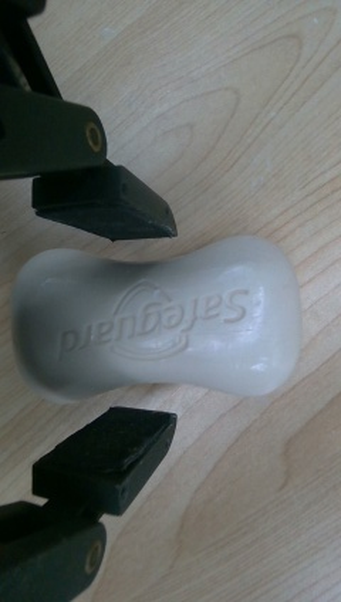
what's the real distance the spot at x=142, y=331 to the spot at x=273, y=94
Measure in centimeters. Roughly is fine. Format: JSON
{"value_cm": 10}
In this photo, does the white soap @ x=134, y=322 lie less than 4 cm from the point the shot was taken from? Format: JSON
{"value": false}
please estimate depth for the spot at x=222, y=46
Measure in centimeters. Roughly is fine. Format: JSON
{"value_cm": 12}
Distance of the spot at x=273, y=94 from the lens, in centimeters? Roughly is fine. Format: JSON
{"value_cm": 12}
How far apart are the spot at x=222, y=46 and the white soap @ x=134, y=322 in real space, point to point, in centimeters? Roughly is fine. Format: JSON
{"value_cm": 11}
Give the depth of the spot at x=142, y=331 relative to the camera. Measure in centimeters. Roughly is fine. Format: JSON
{"value_cm": 9}
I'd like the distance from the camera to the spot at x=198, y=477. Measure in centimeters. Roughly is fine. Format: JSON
{"value_cm": 12}
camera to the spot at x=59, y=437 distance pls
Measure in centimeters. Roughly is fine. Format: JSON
{"value_cm": 12}
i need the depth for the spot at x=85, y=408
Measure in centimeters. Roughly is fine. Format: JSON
{"value_cm": 12}
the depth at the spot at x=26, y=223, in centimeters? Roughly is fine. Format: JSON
{"value_cm": 12}
